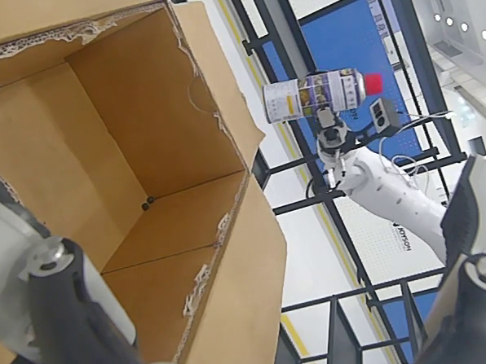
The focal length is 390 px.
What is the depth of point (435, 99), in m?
1.073
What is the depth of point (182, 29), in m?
0.443
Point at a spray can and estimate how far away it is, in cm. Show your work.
Pixel: (342, 90)
Edge pixels: (264, 104), (381, 82)
Span in the image = √((381 - 264)² + (104 - 82)²) = 119 px
Physical span ≈ 19.3 cm
Depth = focal length × physical span / span in the image = 390 × 19.3 / 119 = 63.3 cm
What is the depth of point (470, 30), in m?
6.121
